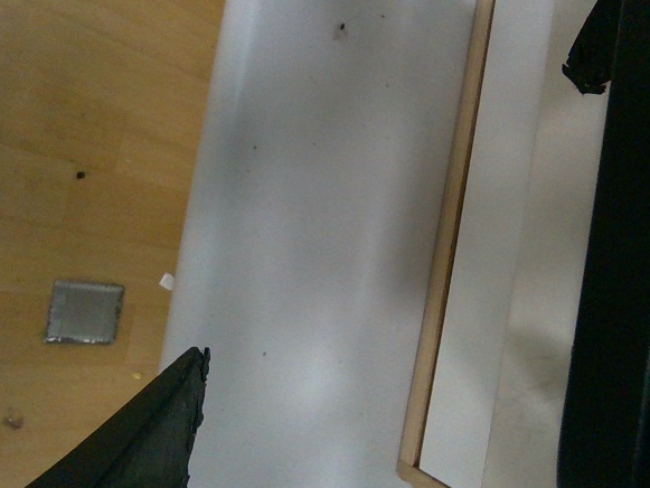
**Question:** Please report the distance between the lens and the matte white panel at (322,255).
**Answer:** 23.3 centimeters

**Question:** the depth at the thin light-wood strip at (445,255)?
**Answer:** 27.6 centimeters

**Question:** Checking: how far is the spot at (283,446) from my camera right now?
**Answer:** 23.0 centimeters

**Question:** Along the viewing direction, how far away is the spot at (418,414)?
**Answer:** 27.3 centimeters

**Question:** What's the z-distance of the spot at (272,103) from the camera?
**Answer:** 20.8 centimeters

